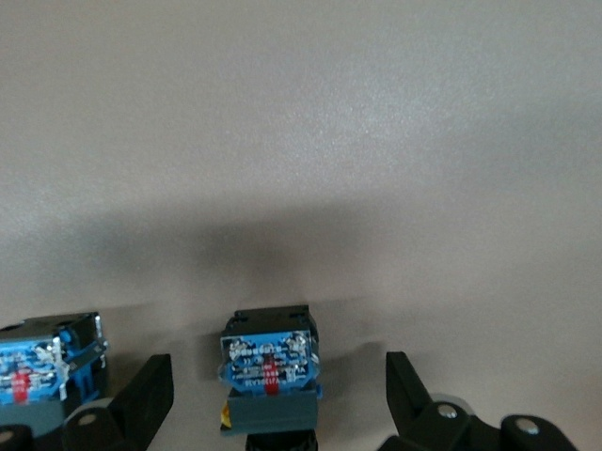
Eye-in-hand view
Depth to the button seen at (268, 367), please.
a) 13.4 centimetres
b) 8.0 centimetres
a
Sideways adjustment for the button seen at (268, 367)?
Left: 0.2 centimetres
